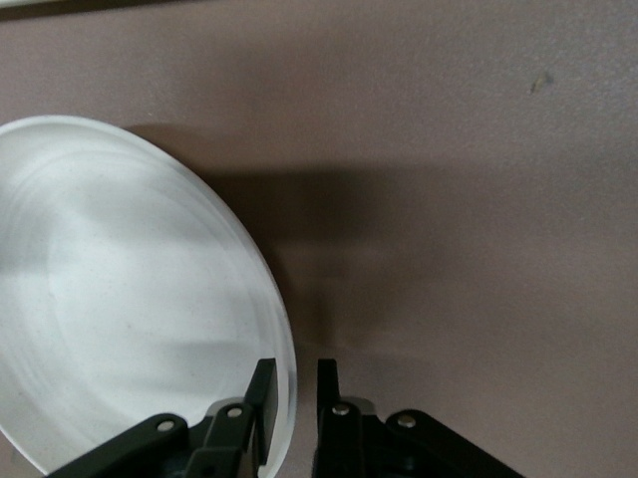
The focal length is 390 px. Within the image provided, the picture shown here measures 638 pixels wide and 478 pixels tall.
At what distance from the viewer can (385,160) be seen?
0.137m

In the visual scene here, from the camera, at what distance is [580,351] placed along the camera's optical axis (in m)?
0.135

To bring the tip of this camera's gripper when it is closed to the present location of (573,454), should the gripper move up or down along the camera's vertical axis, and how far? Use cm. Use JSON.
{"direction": "down", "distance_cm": 2.2}

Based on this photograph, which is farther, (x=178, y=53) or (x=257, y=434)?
(x=178, y=53)

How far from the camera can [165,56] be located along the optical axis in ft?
0.491

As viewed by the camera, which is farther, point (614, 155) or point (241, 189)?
point (241, 189)

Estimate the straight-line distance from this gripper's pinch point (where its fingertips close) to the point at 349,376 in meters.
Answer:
0.023

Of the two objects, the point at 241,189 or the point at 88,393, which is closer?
the point at 241,189

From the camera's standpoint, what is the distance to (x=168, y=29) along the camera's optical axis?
0.479 ft

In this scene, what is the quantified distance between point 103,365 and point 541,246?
220mm

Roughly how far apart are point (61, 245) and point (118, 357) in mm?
65

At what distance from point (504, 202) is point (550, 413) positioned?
0.274ft

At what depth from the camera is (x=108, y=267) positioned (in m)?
0.186

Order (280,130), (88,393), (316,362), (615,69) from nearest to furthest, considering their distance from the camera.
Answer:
(615,69) → (280,130) → (316,362) → (88,393)

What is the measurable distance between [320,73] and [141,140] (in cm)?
7.1

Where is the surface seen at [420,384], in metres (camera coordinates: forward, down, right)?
(0.158, 0.060, 0.041)

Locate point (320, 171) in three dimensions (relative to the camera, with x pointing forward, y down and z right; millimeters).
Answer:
(146, -26, 0)

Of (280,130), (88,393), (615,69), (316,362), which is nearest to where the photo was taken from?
(615,69)

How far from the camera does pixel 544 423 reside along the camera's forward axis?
14.6 centimetres

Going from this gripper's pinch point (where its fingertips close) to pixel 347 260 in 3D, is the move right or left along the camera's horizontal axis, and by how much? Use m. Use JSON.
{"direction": "right", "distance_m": 0.021}

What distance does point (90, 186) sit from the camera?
0.549 feet

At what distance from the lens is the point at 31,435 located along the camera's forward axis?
0.210 metres

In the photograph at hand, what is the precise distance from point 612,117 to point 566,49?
0.96 inches

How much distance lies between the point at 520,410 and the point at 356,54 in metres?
0.146

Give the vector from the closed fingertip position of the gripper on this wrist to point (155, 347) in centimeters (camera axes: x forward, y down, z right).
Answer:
(2.9, -0.6, -7.3)

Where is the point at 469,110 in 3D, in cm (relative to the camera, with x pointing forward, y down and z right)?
(12.5, -4.3, 4.8)

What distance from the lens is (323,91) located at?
0.450ft
